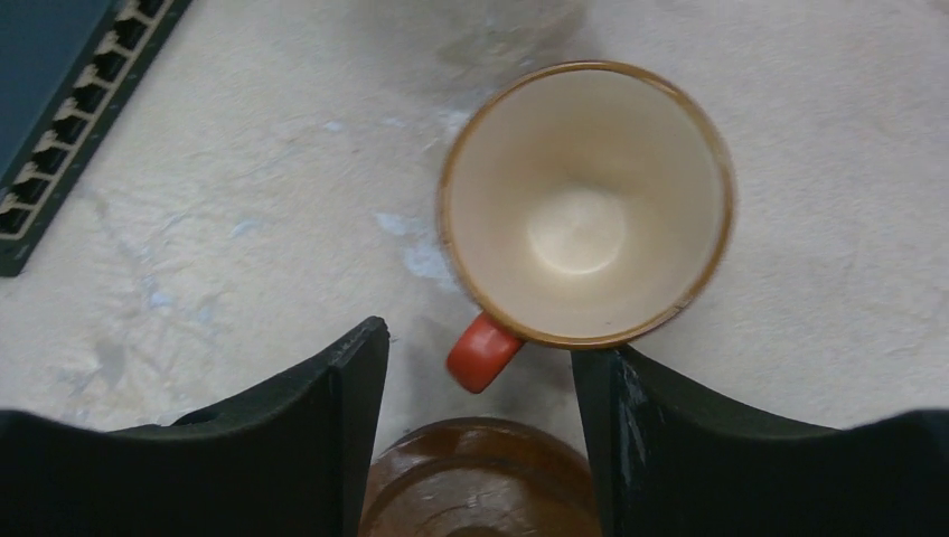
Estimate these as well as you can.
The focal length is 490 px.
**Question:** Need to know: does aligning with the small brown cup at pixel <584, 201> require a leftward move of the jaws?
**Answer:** nope

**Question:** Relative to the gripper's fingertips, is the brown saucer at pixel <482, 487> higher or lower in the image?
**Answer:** lower

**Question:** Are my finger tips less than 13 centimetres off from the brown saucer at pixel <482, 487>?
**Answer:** yep

